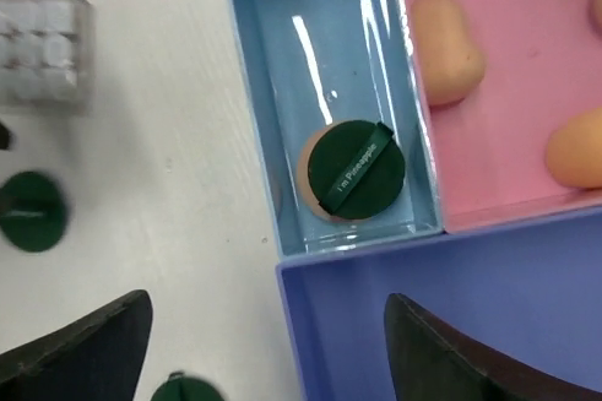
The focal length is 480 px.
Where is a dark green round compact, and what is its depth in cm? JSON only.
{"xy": [356, 168], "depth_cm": 25.3}
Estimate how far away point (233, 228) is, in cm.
29.8
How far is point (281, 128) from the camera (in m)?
0.28
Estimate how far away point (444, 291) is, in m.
0.28
